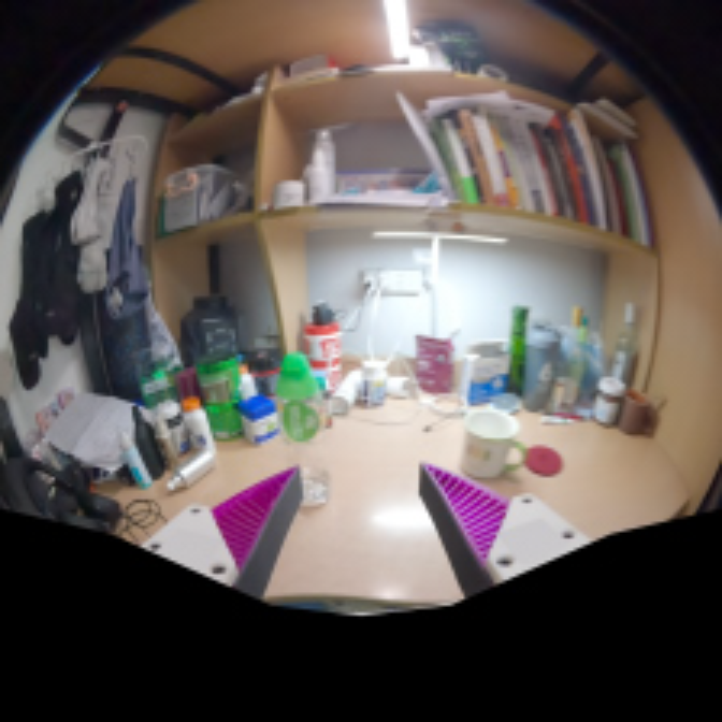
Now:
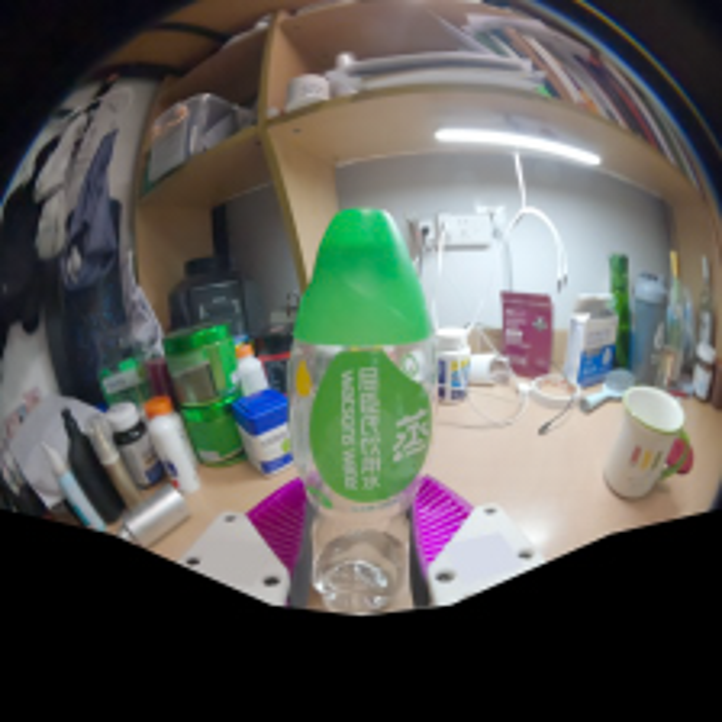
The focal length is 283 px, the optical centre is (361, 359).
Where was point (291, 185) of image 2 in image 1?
[275, 259]
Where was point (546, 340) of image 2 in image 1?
[446, 370]
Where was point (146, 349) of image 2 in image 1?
[167, 362]
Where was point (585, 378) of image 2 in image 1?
[474, 398]
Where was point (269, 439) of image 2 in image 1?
[260, 424]
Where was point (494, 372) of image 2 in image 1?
[406, 389]
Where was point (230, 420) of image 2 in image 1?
[236, 413]
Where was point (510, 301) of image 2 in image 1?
[422, 342]
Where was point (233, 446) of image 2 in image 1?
[237, 428]
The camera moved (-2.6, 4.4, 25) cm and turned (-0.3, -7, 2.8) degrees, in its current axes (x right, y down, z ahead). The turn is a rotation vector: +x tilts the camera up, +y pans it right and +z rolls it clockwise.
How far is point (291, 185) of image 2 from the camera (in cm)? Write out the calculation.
Same point in image 1: (275, 259)
Lens distortion: too large to triangulate
Estimated depth: about 36.1 cm
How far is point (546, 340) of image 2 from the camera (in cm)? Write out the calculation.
Same point in image 1: (446, 370)
Lens distortion: too large to triangulate
Estimated depth: about 42.3 cm
